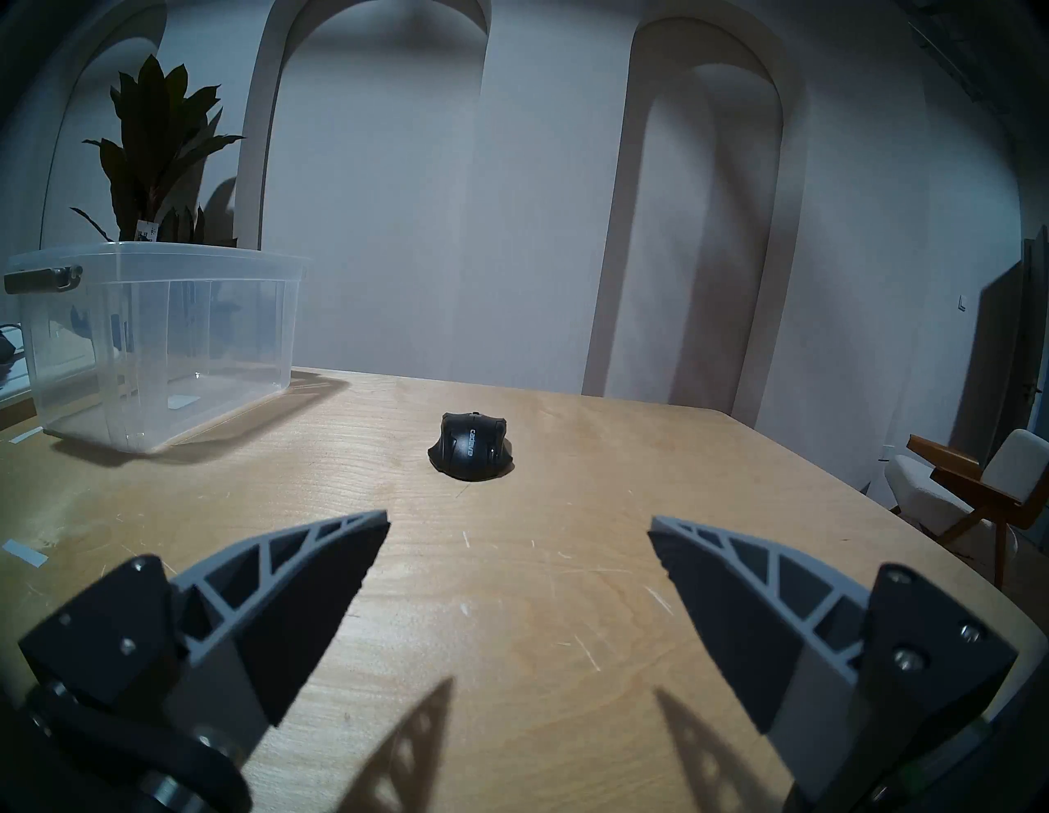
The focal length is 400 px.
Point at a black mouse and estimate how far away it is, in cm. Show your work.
Location: (471, 450)
Endpoints: (430, 448), (508, 445)
Size in pixels = sqrt((508 - 430)^2 + (448 - 445)^2) = 78 px
Actual size: about 6.9 cm
Distance = focal length * actual size / size in pixels = 400 * 6.9 / 78 = 35.4 cm
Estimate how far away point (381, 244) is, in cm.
148.4
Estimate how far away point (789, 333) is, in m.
1.56
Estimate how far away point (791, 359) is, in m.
1.59
